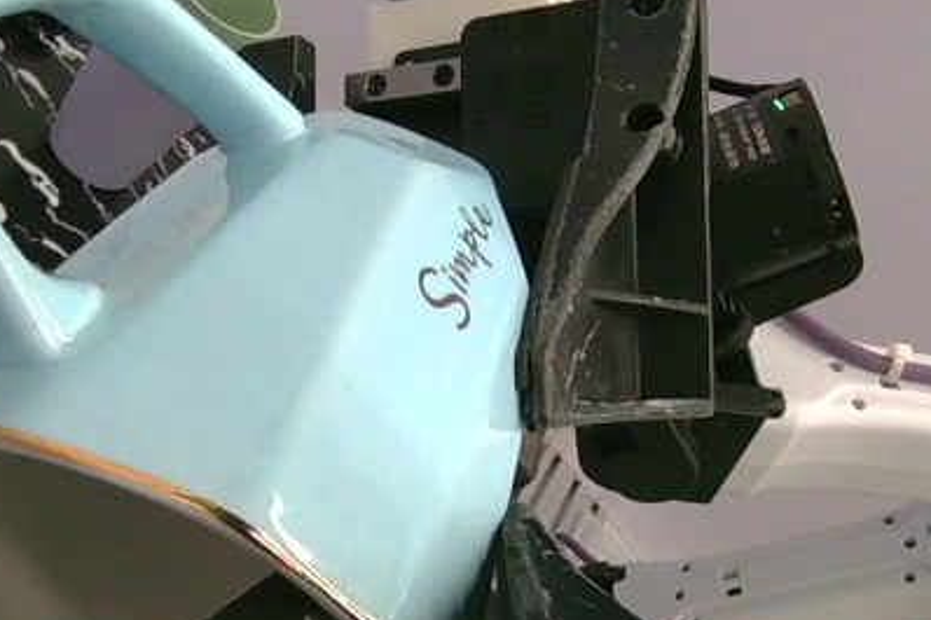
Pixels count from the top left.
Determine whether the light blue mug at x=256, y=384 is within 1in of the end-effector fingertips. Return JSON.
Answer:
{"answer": false}
